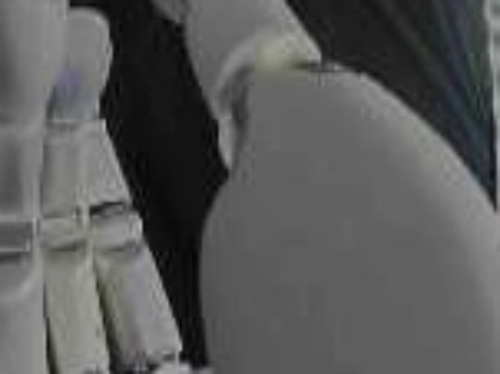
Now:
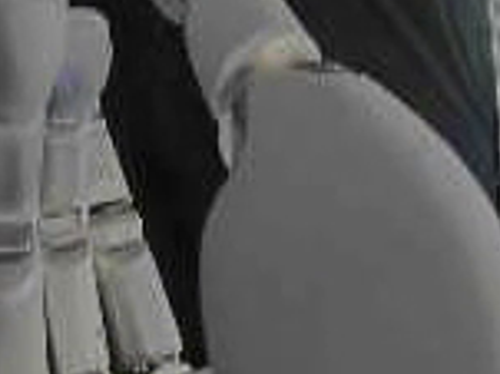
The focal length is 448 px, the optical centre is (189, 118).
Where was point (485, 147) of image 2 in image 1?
[483, 147]
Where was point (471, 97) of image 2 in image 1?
[470, 99]
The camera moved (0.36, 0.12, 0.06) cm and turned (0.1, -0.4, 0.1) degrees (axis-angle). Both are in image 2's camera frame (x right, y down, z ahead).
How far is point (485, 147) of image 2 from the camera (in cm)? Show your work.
Match in image 1: (483, 147)
Lens distortion: too large to triangulate
Depth ~ 135.9 cm
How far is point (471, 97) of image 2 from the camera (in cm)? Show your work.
Match in image 1: (470, 99)
Lens distortion: too large to triangulate
Depth ~ 139.1 cm
